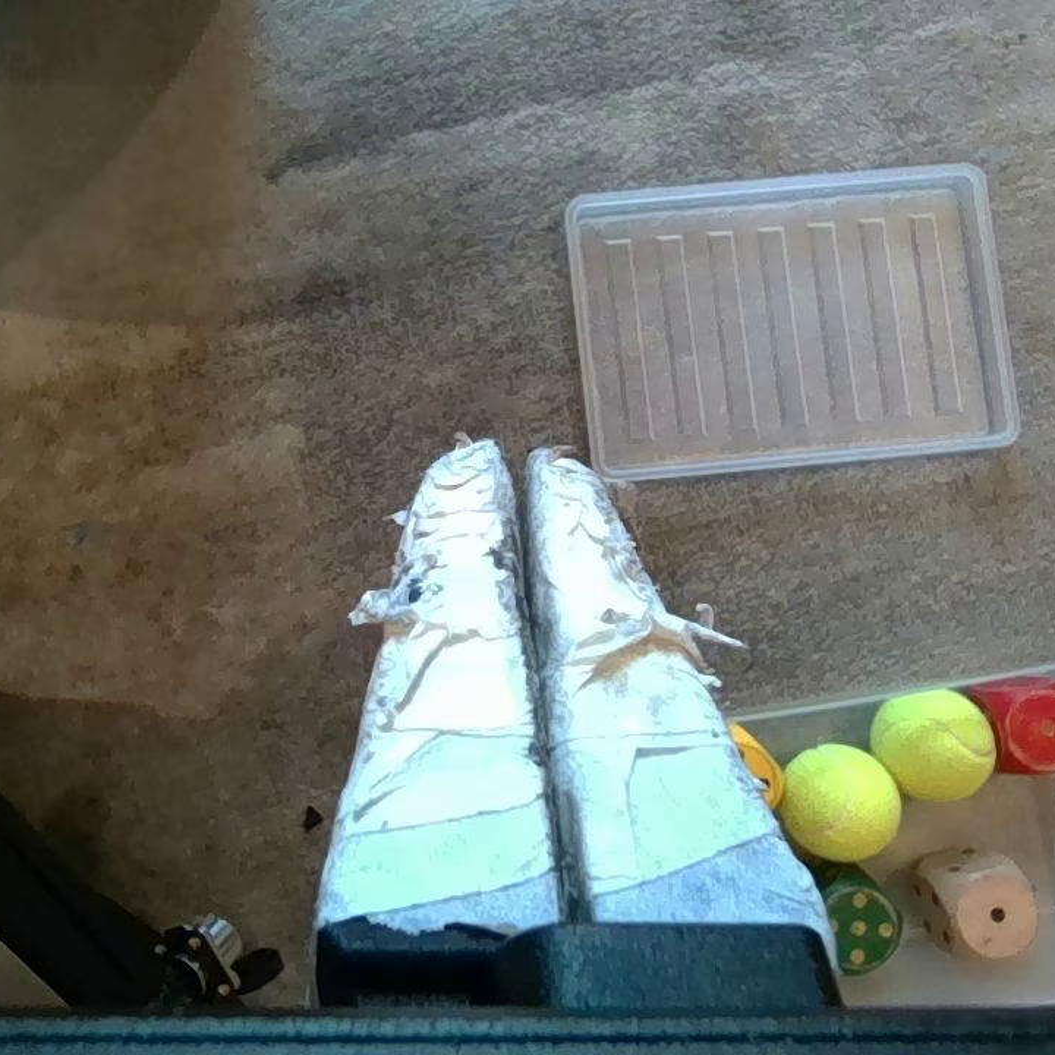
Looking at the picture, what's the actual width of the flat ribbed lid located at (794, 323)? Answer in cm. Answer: about 18.4cm
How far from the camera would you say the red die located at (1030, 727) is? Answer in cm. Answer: about 53.8cm
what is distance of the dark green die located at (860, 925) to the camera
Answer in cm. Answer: about 52.4cm
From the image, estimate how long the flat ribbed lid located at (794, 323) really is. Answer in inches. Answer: about 11.0in
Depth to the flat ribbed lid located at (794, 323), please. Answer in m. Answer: about 0.606m
